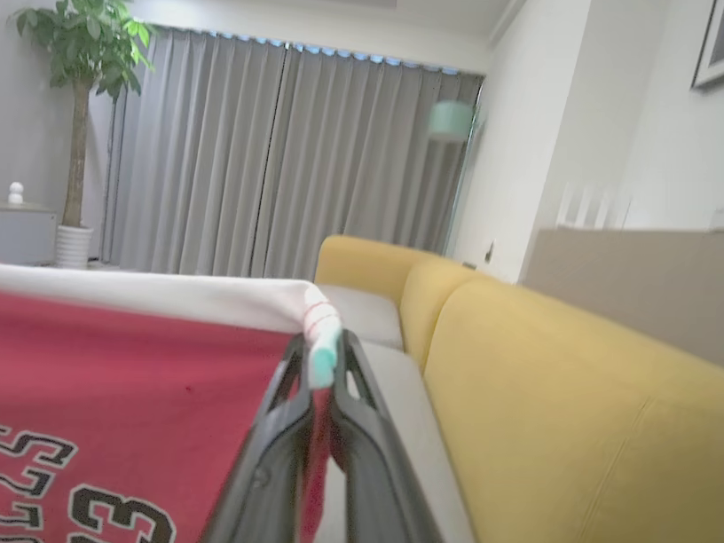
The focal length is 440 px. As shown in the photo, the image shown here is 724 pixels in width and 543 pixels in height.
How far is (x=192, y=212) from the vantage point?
3.797 m

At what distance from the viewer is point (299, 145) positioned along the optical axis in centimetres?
374.1

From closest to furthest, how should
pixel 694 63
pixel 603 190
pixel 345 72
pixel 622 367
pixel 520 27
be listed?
pixel 622 367 < pixel 694 63 < pixel 603 190 < pixel 520 27 < pixel 345 72

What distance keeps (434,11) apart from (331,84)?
91.1 cm

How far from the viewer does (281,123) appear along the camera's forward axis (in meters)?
3.724

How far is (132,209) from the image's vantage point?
379.1 centimetres

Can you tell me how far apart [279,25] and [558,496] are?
12.727ft

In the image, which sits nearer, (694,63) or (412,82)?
(694,63)

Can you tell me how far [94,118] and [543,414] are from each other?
399.9cm

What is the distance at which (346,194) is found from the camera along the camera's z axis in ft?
12.385

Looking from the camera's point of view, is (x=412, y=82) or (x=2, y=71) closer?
(x=2, y=71)

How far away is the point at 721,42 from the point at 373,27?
8.899ft

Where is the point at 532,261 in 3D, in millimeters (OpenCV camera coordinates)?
(655, -35, 1768)

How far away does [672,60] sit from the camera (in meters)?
1.642

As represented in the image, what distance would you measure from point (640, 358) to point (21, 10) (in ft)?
11.875

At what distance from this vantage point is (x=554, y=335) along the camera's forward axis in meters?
0.766

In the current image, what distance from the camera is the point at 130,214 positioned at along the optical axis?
3.796 m

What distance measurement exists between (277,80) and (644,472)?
3.807m

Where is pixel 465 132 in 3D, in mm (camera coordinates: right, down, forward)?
(706, -955, 3202)

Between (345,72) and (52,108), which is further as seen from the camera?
(345,72)

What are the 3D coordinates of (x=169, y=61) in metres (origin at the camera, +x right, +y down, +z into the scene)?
(-1.619, -1.769, 3.677)

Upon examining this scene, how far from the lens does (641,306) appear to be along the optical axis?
1039 mm

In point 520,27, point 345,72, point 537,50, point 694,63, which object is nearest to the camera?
point 694,63
